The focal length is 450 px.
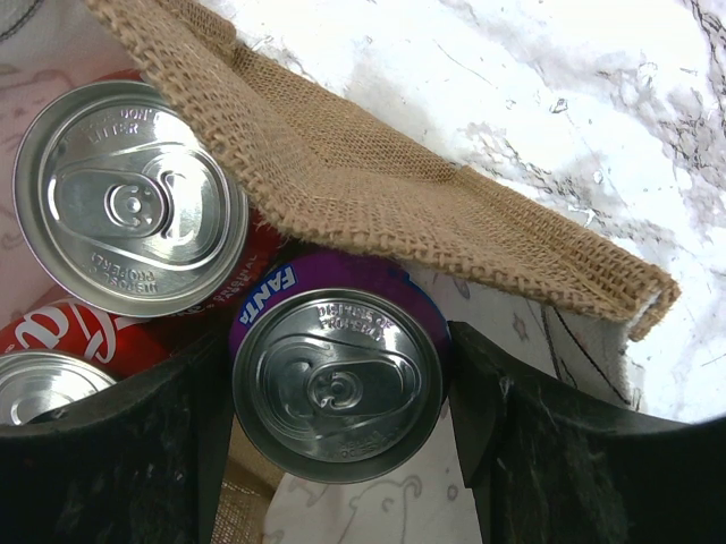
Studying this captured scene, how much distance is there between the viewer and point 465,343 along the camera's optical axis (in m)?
0.119

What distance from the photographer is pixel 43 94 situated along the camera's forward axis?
9.5cm

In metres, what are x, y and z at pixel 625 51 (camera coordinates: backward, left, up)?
(-0.211, -0.124, 0.106)

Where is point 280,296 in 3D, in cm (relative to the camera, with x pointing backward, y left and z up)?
(-10.3, 2.0, -0.5)

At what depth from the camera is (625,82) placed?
0.703 feet

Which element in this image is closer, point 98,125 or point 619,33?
point 98,125

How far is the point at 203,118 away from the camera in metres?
0.064

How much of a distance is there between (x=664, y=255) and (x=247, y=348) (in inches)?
9.21

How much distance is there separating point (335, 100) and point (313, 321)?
0.137m

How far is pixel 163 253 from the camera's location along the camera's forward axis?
0.105 m

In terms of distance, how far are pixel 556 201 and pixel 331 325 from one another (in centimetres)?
17.0

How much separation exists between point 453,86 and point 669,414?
0.230 meters

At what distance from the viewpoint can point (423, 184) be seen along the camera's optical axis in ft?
0.654

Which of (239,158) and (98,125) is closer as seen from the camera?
(239,158)

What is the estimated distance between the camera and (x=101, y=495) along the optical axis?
0.064 m

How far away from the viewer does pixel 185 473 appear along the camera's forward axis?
9.5 cm

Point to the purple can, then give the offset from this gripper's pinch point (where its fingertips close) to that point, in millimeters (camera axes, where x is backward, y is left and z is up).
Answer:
(323, 341), offset (46, 3, 3)

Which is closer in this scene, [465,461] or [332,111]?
[465,461]
